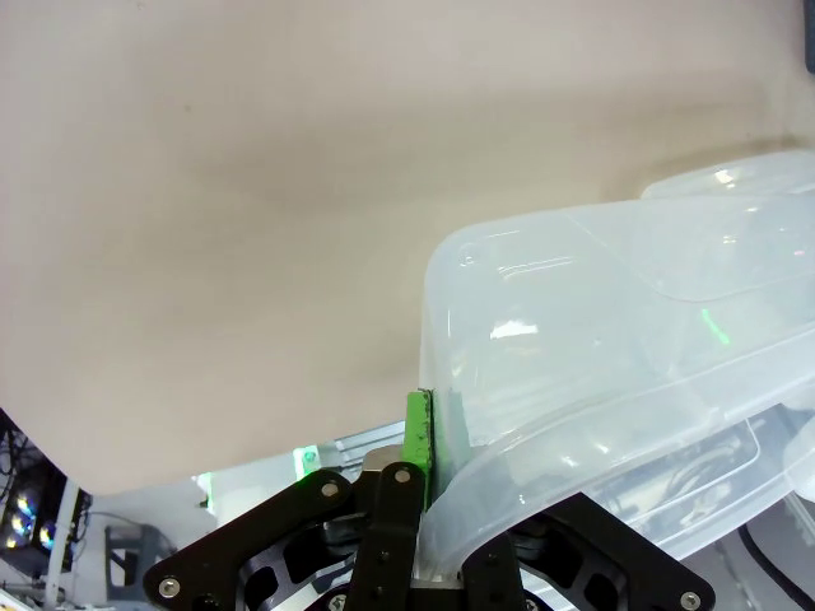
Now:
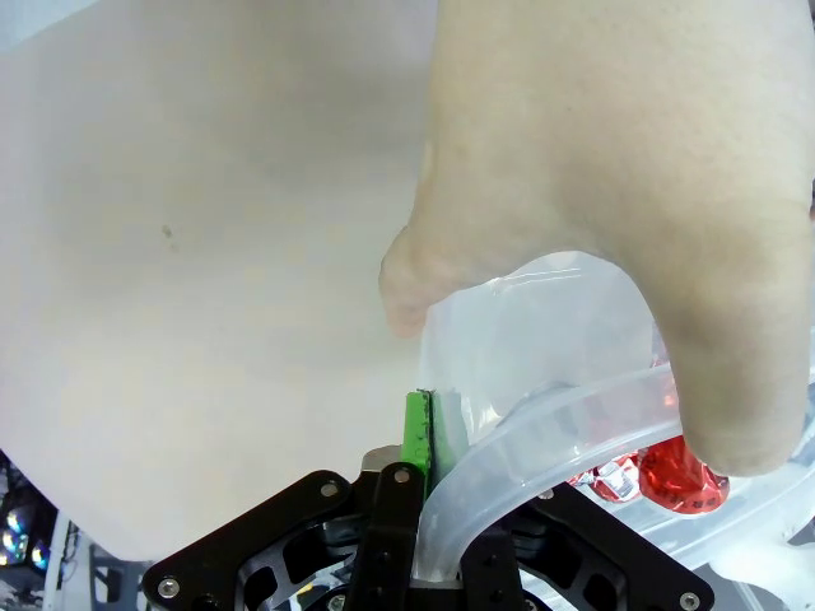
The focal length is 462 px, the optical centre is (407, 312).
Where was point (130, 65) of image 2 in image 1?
out of view
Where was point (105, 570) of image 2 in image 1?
[121, 553]
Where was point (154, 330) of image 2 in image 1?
[105, 119]
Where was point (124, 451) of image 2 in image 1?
[71, 315]
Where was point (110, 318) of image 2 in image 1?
[56, 112]
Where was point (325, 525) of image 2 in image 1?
on the gripper
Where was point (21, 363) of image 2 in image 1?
out of view
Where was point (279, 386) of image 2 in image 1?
[256, 192]
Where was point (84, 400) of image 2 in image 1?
[25, 239]
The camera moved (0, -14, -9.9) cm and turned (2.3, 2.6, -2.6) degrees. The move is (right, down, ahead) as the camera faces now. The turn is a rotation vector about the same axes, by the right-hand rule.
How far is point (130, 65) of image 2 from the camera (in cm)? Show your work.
Same point in image 1: out of view, so can't triangulate
Estimated depth ≈ 22.5 cm
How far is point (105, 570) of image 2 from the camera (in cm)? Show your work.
Same point in image 1: (121, 553)
Lens distortion: too large to triangulate
Estimated depth ≈ 185.1 cm
